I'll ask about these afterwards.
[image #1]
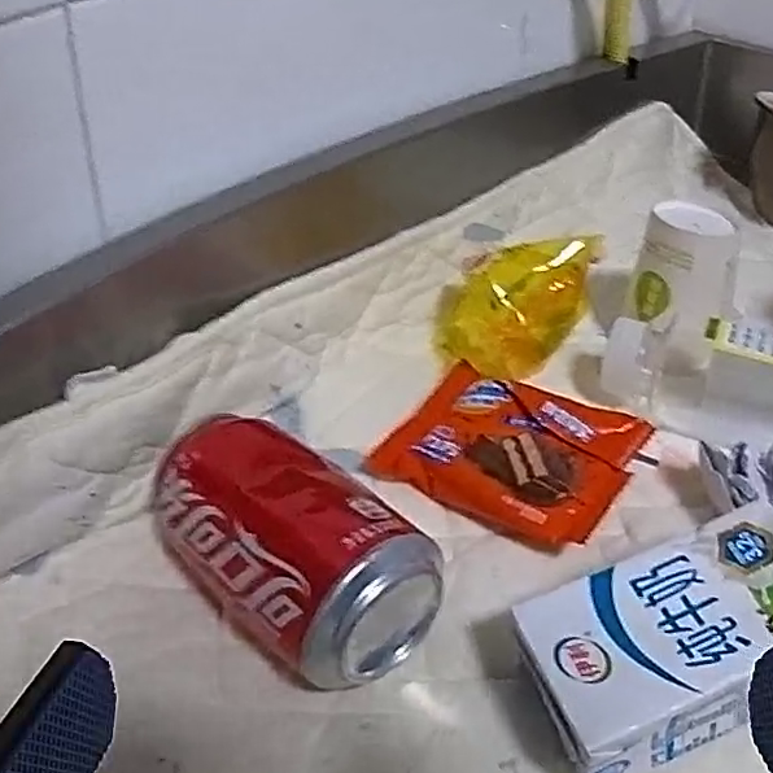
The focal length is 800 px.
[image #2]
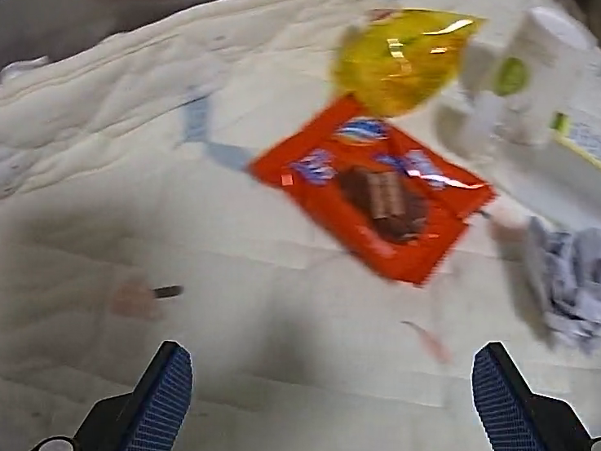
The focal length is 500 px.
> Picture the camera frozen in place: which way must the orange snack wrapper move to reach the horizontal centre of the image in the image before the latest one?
Left.
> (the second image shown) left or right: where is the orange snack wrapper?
Right.
